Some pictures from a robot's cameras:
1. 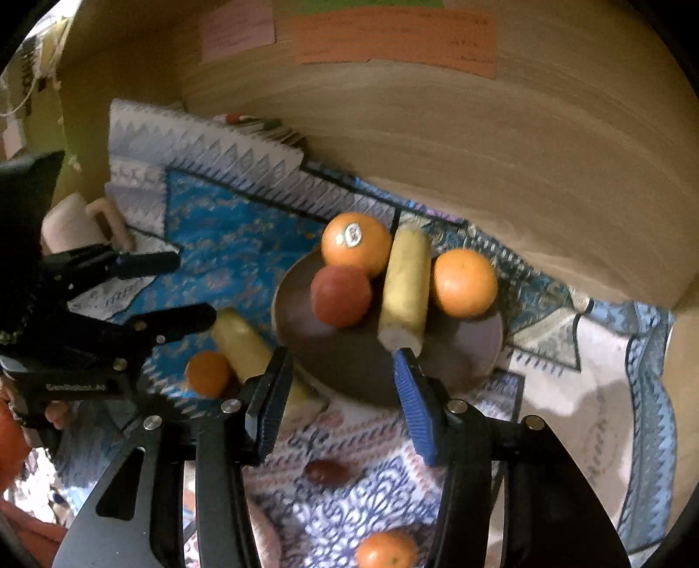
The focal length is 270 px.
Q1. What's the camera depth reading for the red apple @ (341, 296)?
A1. Roughly 19.4 cm.

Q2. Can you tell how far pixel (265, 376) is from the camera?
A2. Depth: 9.1 cm.

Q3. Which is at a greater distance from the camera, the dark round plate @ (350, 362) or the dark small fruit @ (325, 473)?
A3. the dark round plate

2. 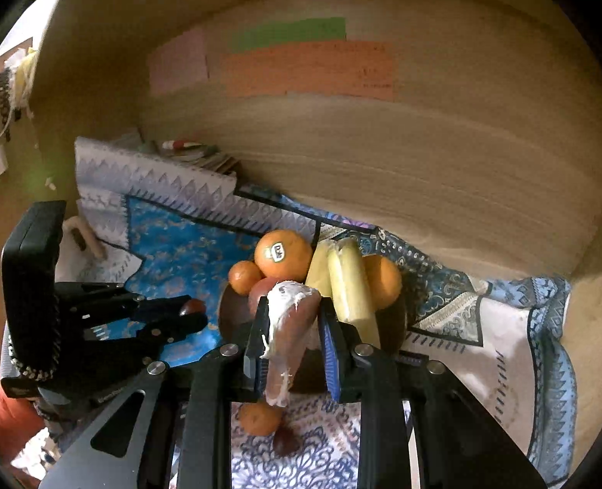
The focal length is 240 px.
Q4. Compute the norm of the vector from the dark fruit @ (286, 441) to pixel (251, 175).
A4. Close to 32.6 cm.

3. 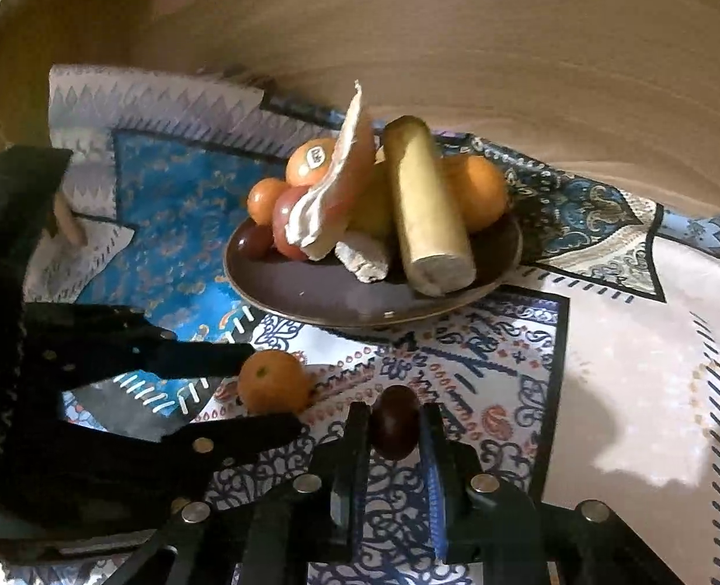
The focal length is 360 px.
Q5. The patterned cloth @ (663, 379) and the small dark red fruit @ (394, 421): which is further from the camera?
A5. Looks like the patterned cloth.

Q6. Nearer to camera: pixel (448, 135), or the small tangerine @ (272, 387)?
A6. The small tangerine @ (272, 387) is nearer.

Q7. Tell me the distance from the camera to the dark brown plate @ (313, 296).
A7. I'd estimate 20.3 cm.

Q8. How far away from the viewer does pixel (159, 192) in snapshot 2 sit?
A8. Maybe 24.4 cm.

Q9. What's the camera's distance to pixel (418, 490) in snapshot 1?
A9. Roughly 13.3 cm from the viewpoint.

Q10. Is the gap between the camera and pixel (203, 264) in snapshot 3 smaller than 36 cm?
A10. Yes.

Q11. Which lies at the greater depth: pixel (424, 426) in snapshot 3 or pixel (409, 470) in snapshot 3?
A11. The farther one is pixel (409, 470) in snapshot 3.

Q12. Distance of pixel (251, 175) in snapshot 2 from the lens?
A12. I'd say 33.2 cm.

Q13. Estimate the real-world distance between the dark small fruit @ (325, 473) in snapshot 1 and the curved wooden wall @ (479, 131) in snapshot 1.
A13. Estimated: 29.4 cm.

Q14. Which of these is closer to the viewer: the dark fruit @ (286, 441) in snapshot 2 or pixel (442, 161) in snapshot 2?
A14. That would be the dark fruit @ (286, 441) in snapshot 2.

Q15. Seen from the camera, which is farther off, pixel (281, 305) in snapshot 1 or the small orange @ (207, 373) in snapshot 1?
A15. Pixel (281, 305) in snapshot 1, I'd say.

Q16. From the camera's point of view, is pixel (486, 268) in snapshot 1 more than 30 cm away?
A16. No.

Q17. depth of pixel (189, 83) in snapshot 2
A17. About 26.3 cm.

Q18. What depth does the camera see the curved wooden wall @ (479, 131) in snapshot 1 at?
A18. Maybe 19.1 cm.

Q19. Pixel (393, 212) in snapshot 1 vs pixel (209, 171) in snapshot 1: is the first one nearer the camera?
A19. No.

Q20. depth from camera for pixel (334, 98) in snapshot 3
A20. That's 31.3 cm.

